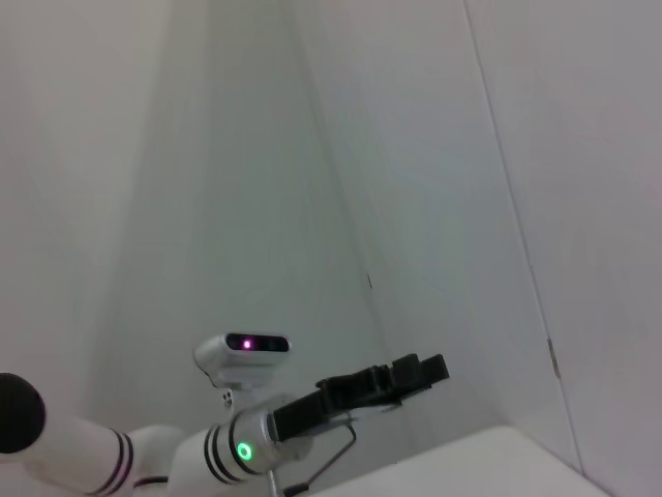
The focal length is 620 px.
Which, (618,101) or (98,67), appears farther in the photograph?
(98,67)

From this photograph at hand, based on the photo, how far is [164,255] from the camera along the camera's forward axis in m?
0.98

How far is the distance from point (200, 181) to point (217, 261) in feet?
0.43

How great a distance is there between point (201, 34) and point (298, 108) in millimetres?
191

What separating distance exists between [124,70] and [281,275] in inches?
15.77

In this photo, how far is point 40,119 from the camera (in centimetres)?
91.5

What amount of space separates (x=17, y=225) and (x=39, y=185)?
64 mm

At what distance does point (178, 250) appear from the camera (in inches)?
38.95

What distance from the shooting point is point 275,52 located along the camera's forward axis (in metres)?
1.04

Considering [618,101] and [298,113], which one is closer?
[618,101]

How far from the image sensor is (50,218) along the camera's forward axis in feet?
3.02

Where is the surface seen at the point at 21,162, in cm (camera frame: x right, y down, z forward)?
(-45.4, -12.6, 90.6)

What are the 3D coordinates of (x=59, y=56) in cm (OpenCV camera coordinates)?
(-40.7, -28.3, 92.4)

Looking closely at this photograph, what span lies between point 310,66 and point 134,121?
0.984ft

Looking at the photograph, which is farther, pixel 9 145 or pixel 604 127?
pixel 9 145

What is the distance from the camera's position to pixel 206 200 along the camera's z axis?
1005 mm

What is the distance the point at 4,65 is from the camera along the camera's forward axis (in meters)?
0.90

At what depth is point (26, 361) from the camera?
2.986 ft

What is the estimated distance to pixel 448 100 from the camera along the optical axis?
27.56 inches

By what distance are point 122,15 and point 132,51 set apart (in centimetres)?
5.5

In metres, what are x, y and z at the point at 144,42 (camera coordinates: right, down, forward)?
(-0.297, -0.317, 0.969)
